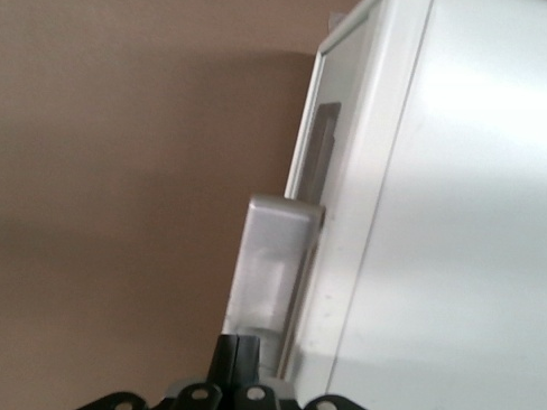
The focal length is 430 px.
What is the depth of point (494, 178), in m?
0.138
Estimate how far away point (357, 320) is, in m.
0.148
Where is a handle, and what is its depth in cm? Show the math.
Location: (269, 261)
Edges: (233, 276), (297, 292)
Apparent size = sqrt((297 - 233)**2 + (292 - 276)**2) = 66 px
Real size ~ 2.4 cm
Depth = focal length * real size / apparent size = 430 * 2.4 / 66 = 15.6 cm
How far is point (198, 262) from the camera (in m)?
0.357
